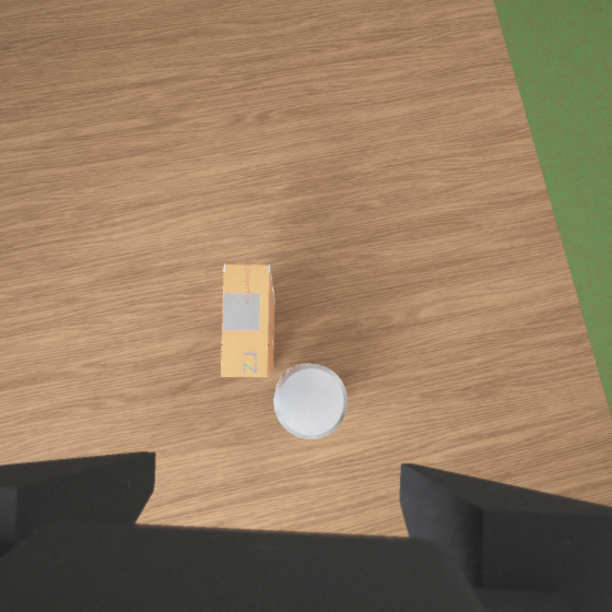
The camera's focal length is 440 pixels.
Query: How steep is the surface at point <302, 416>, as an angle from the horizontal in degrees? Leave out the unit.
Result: 0
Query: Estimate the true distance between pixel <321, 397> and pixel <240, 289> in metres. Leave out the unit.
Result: 0.127
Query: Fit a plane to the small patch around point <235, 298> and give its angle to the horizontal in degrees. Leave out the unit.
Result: 0
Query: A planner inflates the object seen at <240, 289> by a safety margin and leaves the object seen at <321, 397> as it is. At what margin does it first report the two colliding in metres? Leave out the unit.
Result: 0.010
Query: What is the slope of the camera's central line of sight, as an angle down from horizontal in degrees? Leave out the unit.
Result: 82
